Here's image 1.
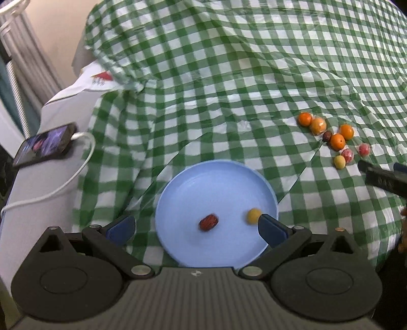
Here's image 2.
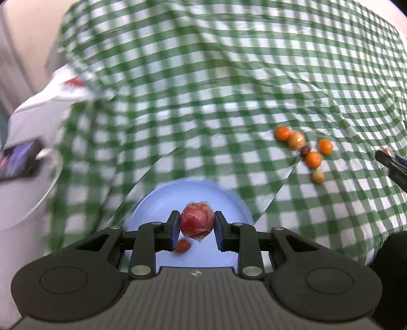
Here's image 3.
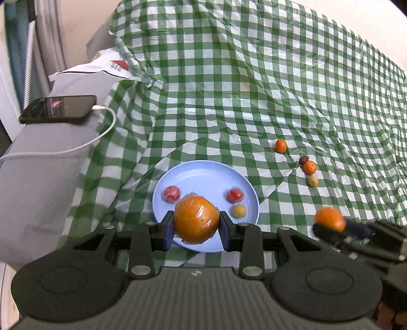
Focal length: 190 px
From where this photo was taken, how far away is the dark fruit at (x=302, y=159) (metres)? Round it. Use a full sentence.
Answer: The distance between the lens and the dark fruit at (x=302, y=159) is 0.46 metres.
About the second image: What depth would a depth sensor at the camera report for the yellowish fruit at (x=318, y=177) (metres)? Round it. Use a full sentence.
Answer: The depth of the yellowish fruit at (x=318, y=177) is 0.33 metres.
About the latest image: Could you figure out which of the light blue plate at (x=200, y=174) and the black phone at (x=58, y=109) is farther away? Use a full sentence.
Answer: As for the light blue plate at (x=200, y=174) and the black phone at (x=58, y=109), the farther away is the light blue plate.
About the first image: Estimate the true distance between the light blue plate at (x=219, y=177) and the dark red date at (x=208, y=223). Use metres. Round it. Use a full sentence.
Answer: A straight line from the light blue plate at (x=219, y=177) to the dark red date at (x=208, y=223) would be 0.09 metres long.
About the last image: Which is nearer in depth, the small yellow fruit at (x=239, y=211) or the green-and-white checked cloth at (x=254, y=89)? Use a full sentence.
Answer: Checking the small yellow fruit at (x=239, y=211) against the green-and-white checked cloth at (x=254, y=89), the one with less depth is the small yellow fruit.
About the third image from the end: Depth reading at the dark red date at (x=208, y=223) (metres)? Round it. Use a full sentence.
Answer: From the lens, the dark red date at (x=208, y=223) is about 0.29 metres away.
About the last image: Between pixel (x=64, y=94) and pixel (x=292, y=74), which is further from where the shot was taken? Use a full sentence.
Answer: Depth comparison of pixel (x=292, y=74) and pixel (x=64, y=94): the farther is pixel (x=292, y=74).
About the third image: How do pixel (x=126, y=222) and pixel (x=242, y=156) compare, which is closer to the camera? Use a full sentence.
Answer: Between pixel (x=126, y=222) and pixel (x=242, y=156), the one that comes first in depth is pixel (x=126, y=222).
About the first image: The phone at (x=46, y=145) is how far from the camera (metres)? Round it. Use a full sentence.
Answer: From where the picture was taken, the phone at (x=46, y=145) is about 0.26 metres away.
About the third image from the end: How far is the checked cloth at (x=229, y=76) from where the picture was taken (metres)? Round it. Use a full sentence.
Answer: The depth at the checked cloth at (x=229, y=76) is 0.51 metres.
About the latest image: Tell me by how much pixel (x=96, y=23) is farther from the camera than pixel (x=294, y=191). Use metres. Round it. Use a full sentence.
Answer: Compared with pixel (x=294, y=191), pixel (x=96, y=23) is farther from the lens by 0.18 metres.
